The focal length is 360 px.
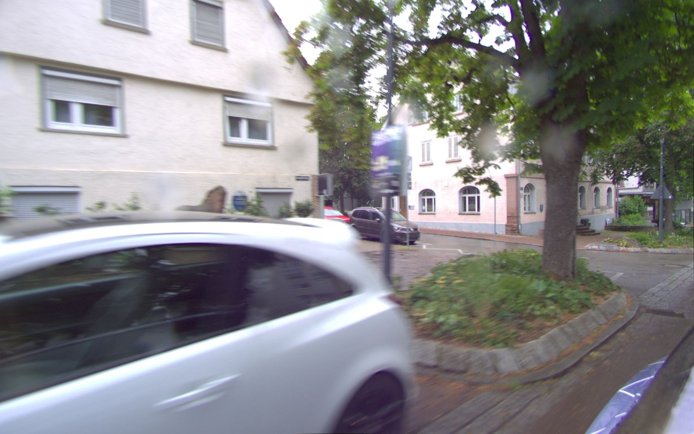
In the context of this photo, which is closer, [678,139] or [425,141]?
[678,139]

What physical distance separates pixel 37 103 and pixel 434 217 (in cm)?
2146

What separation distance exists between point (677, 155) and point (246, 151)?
21475mm

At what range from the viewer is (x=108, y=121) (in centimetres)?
928

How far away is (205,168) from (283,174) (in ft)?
7.94

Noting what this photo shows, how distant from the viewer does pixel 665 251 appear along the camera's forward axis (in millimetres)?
15033

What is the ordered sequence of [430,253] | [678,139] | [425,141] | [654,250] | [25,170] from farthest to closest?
[425,141]
[678,139]
[654,250]
[430,253]
[25,170]

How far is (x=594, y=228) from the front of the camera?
24.4m

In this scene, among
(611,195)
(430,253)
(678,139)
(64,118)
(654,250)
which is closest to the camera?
(64,118)

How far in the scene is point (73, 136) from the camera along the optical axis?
8643mm

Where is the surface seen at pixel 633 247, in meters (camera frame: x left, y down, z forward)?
(-12.54, 1.45, 15.45)

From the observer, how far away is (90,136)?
883 cm

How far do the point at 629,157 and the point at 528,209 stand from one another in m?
5.42

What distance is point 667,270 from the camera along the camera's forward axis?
9.86 metres

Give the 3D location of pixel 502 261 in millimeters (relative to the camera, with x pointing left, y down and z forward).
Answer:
(-3331, 964, 7436)

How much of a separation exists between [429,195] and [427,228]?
2376mm

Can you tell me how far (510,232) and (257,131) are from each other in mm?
15727

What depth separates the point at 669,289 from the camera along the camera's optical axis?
7338 millimetres

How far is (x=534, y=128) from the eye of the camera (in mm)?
7108

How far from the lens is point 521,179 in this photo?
20.2m

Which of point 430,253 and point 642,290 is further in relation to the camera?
point 430,253

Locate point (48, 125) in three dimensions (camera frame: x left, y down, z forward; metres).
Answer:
(6.90, -1.97, 8.42)

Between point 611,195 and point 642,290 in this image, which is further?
point 611,195
